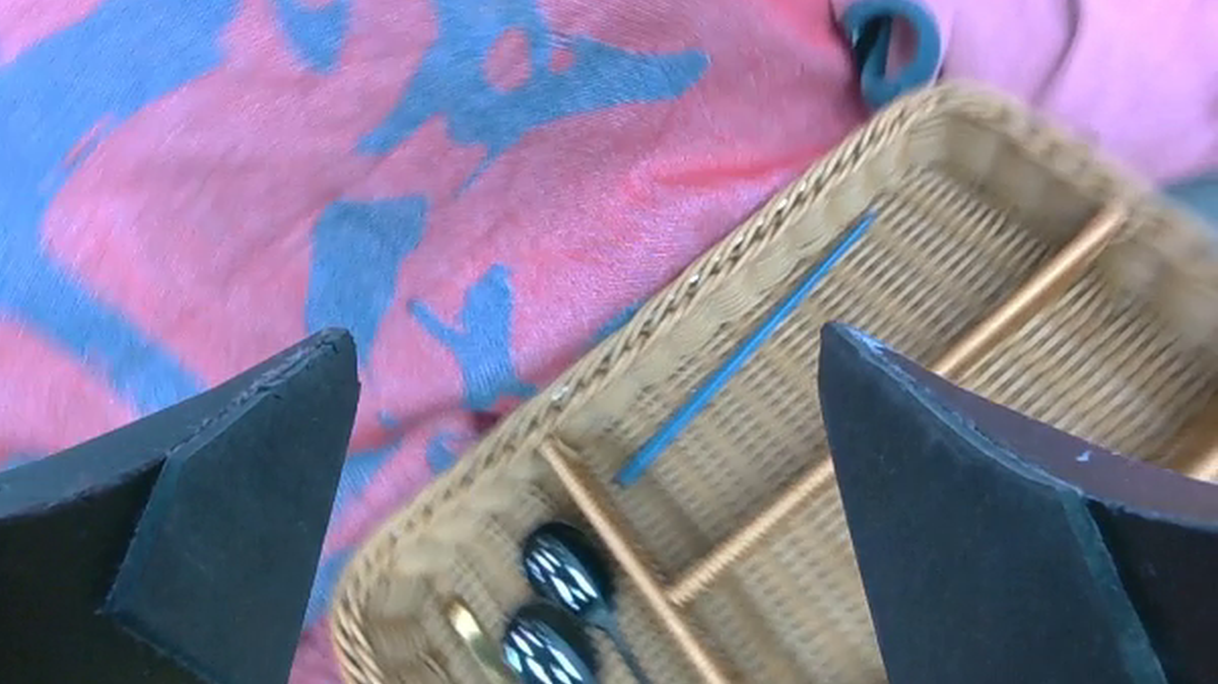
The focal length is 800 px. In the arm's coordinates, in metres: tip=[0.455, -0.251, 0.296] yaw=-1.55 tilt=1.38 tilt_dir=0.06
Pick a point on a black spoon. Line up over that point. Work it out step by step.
Black spoon: pixel (565, 567)
Spot straight below the gripper: (713, 544)
Error right in the picture ≈ -0.065 m
Error up in the picture ≈ -0.012 m
Picture right, in the arm's axes = (cos(yaw), sin(yaw)) = (cos(-1.55), sin(-1.55)) = (0.021, -1.000)
Picture up, in the arm's axes = (-sin(yaw), cos(yaw)) = (1.000, 0.021)
Move = error right × picture right + error up × picture up = -0.065 × (0.021, -1.000) + (-0.012) × (1.000, 0.021) = (-0.013, 0.065) m
New position = tip + move = (0.455, -0.251) + (-0.013, 0.065) = (0.442, -0.186) m
Length of the move = √((-0.013)² + 0.065²) = 0.066 m
Lined up before the move (within 0.02 m)? 0.066 ≥ 0.02, so no
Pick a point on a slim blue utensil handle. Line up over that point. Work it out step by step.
Slim blue utensil handle: pixel (705, 392)
Spot straight below the gripper: (713, 544)
Error right in the picture ≈ 0.002 m
Error up in the picture ≈ 0.070 m
Picture right, in the arm's axes = (cos(yaw), sin(yaw)) = (cos(-1.55), sin(-1.55)) = (0.021, -1.000)
Picture up, in the arm's axes = (-sin(yaw), cos(yaw)) = (1.000, 0.021)
Move = error right × picture right + error up × picture up = 0.002 × (0.021, -1.000) + 0.070 × (1.000, 0.021) = (0.070, -0.001) m
New position = tip + move = (0.455, -0.251) + (0.070, -0.001) = (0.525, -0.252) m
Length of the move = √(0.070² + (-0.001)²) = 0.070 m
Lined up before the move (within 0.02 m)? 0.070 ≥ 0.02, so no
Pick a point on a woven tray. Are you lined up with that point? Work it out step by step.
Woven tray: pixel (981, 191)
Spot straight below the gripper: (713, 544)
Error right in the picture ≈ 0.151 m
Error up in the picture ≈ 0.164 m
Picture right, in the arm's axes = (cos(yaw), sin(yaw)) = (cos(-1.55), sin(-1.55)) = (0.021, -1.000)
Picture up, in the arm's axes = (-sin(yaw), cos(yaw)) = (1.000, 0.021)
Move = error right × picture right + error up × picture up = 0.151 × (0.021, -1.000) + 0.164 × (1.000, 0.021) = (0.167, -0.148) m
New position = tip + move = (0.455, -0.251) + (0.167, -0.148) = (0.622, -0.399) m
Length of the move = √(0.167² + (-0.148)²) = 0.223 m
Lined up (within 0.02 m)? 0.223 ≥ 0.02, so no
